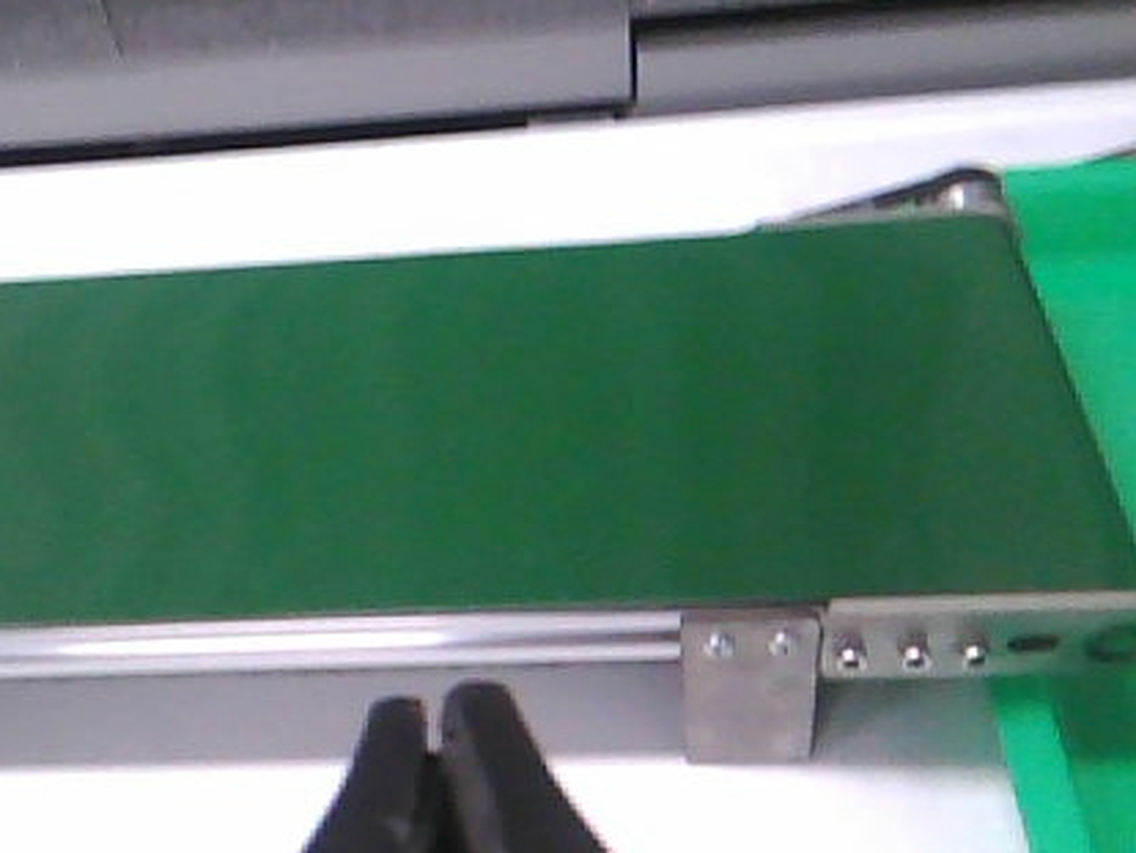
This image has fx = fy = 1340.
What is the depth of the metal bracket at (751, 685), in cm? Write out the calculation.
Real span: about 3.2 cm
Edge pixels: (684, 685), (816, 685)
Span in the image = 816 - 684 = 132 px
Distance = focal length * real span / span in the image = 1340 * 3.2 / 132 = 32.5 cm
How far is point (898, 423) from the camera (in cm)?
35.4
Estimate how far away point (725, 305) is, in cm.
39.3
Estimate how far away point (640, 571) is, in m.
0.331
